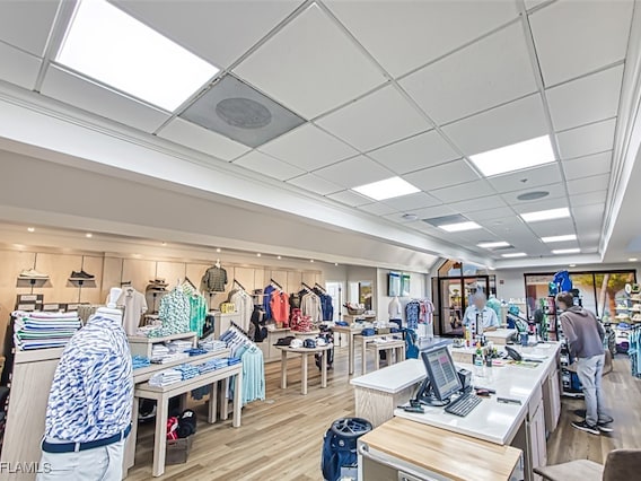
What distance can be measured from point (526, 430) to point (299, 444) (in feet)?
7.71

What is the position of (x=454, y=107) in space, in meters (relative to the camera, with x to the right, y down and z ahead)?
(1.00, -0.98, 2.41)

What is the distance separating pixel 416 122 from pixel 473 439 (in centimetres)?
220

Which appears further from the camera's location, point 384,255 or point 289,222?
point 384,255

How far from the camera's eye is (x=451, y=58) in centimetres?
190

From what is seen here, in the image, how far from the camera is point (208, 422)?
430 centimetres

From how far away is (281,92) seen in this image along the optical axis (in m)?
2.26

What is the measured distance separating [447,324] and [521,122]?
1145 centimetres

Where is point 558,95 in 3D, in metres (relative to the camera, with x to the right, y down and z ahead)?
(1.65, -1.00, 2.21)

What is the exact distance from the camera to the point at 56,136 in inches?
98.4

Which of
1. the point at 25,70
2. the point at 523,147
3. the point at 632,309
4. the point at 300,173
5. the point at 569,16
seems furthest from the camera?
the point at 632,309

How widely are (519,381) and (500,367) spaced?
51 cm

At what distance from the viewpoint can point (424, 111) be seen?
8.07 ft

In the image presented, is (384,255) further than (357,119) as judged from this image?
Yes

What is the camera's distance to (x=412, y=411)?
2.00 metres

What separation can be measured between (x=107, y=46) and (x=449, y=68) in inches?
78.1

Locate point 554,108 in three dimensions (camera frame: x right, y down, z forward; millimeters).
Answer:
(1746, -979, 2381)

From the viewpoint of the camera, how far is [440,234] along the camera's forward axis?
7201 mm

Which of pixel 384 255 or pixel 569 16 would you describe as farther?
pixel 384 255

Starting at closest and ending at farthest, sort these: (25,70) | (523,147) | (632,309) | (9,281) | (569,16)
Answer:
1. (569,16)
2. (25,70)
3. (523,147)
4. (9,281)
5. (632,309)

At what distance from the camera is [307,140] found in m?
2.96

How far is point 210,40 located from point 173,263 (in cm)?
599

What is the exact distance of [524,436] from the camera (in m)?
2.42
